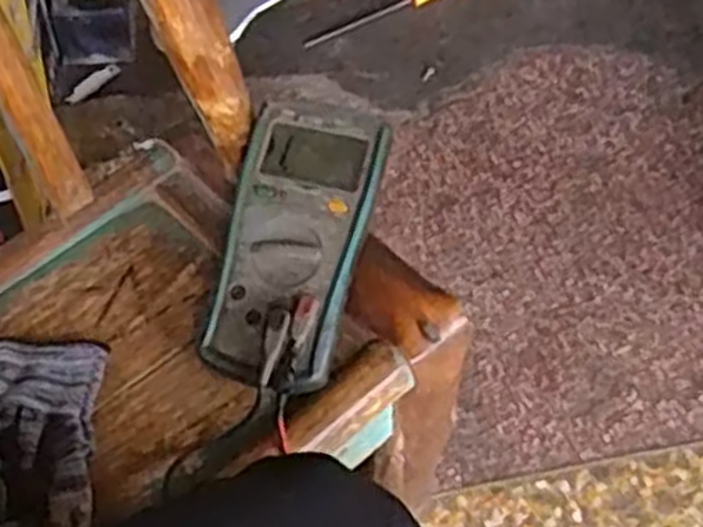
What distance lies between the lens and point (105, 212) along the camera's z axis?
0.679 m

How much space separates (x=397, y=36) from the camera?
1.226 metres

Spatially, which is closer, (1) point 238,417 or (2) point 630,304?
(1) point 238,417

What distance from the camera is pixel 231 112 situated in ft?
2.078

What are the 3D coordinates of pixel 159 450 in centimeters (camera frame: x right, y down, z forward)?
(-11.5, 11.2, 58.7)

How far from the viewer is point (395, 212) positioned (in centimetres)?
108.0

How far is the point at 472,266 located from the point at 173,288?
46.9 centimetres

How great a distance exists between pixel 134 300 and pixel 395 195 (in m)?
0.498

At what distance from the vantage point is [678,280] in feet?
3.460

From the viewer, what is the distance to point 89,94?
1.174 m

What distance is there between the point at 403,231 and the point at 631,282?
24.4 centimetres

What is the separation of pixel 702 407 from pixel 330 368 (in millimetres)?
519

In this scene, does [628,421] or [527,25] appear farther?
[527,25]

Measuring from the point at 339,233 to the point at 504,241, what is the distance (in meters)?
0.497

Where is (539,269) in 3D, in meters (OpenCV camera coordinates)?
(0.197, 0.006, 1.052)

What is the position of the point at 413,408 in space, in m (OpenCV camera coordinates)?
(0.041, 0.098, 0.667)

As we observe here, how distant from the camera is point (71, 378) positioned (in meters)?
0.596

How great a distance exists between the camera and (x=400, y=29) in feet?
4.041

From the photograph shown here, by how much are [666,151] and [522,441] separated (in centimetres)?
42.0

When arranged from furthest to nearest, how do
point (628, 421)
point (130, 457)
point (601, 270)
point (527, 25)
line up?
point (527, 25) > point (601, 270) > point (628, 421) > point (130, 457)

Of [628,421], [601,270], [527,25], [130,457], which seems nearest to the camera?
[130,457]

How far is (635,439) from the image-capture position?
94.9cm

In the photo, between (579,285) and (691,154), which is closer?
(579,285)
